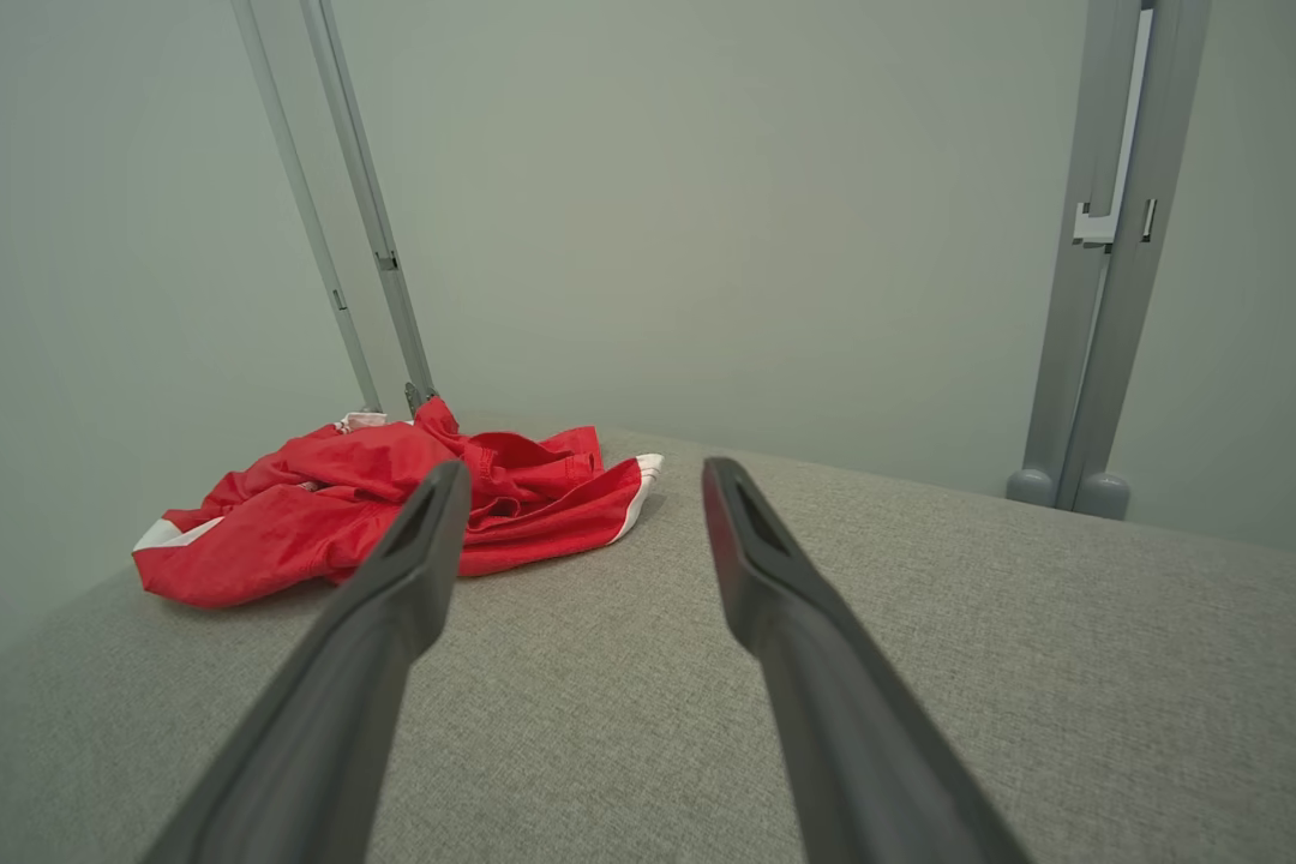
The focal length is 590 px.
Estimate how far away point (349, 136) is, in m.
0.892
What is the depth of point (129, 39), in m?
0.679
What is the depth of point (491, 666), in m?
0.281
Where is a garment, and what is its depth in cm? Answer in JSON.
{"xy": [291, 520], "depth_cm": 34.6}
